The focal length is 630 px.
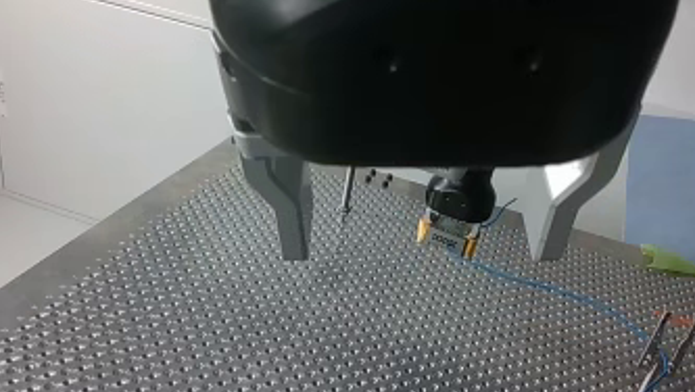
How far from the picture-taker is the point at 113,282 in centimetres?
70.7

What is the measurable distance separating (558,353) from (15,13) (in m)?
1.634

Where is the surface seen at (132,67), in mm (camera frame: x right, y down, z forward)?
(-552, -330, 1672)

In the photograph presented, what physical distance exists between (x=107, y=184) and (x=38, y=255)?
26.9 centimetres

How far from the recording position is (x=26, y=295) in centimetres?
66.7

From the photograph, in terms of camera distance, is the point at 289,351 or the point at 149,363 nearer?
the point at 149,363

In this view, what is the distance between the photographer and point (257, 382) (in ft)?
1.994

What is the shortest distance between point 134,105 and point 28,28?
0.342m

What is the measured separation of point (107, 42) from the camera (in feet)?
5.465

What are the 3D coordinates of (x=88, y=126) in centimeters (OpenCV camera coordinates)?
(-71.3, -19.2, 179.5)

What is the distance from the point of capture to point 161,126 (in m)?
1.716

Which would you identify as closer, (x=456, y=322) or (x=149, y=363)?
(x=149, y=363)

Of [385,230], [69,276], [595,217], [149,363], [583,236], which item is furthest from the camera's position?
[595,217]

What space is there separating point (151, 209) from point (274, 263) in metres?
0.191

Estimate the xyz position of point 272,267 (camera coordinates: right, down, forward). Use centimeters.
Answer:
(-9.2, 8.8, 77.5)

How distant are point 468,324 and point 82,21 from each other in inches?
53.91

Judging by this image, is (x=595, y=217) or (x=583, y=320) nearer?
(x=583, y=320)

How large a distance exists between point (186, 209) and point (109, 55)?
0.983 meters

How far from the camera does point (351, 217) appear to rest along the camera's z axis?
917 millimetres

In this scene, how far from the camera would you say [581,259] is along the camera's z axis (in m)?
0.916

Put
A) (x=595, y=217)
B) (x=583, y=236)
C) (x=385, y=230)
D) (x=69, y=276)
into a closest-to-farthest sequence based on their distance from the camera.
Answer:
(x=69, y=276), (x=385, y=230), (x=583, y=236), (x=595, y=217)

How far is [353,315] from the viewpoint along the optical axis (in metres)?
0.718

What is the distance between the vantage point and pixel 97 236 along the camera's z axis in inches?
30.56
